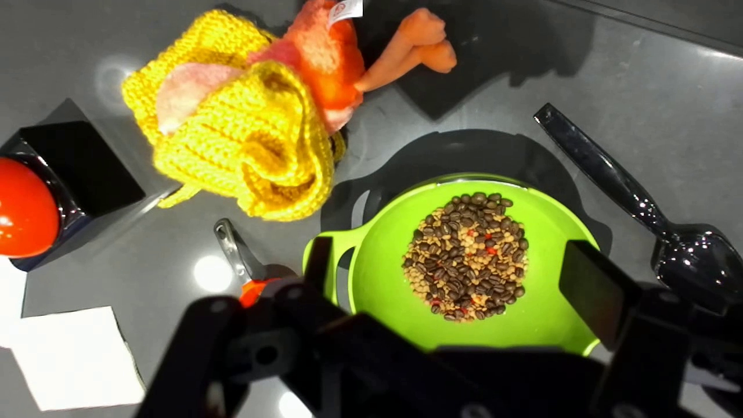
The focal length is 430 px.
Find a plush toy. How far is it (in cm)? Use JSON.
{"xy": [244, 99], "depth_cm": 28.4}
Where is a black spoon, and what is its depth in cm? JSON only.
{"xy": [698, 263], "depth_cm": 34.4}
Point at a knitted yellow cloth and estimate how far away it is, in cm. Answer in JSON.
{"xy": [248, 151], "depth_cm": 29.5}
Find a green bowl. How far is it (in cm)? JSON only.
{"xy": [540, 321], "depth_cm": 37.3}
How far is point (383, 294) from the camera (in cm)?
37.6
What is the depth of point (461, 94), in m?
0.358
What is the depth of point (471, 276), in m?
0.382
